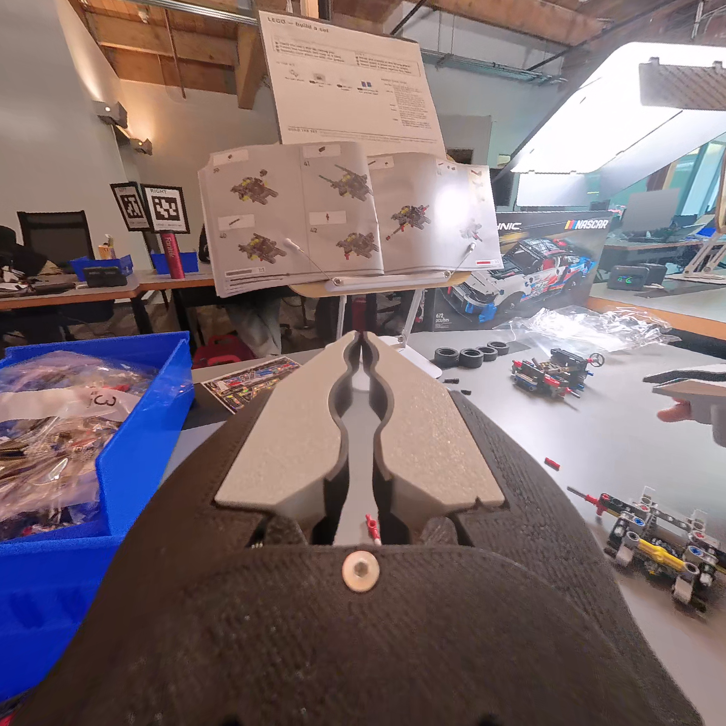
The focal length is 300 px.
1. does the spot at x=32, y=477 sit further than 0.6 meters away from the lens
(a) Yes
(b) No
b
2. does the spot at x=278, y=112 sit further than 0.34 meters away from the lens
(a) No
(b) Yes
b
3. does the spot at x=563, y=50 sit further than 8 meters away from the lens
(a) Yes
(b) No
b
4. does the spot at x=705, y=648 sit further than 0.09 meters away from the lens
(a) No
(b) Yes
b
5. does the spot at x=719, y=157 sit further than 10 meters away from the lens
(a) Yes
(b) No
b
6. does the spot at x=106, y=546 sit further than 0.3 meters away from the lens
(a) No
(b) Yes
a
7. Give the depth of the spot at x=626, y=3 relative to the camera.
(a) 18.221 meters
(b) 8.390 meters
(c) 1.779 meters
(d) 3.863 meters
d
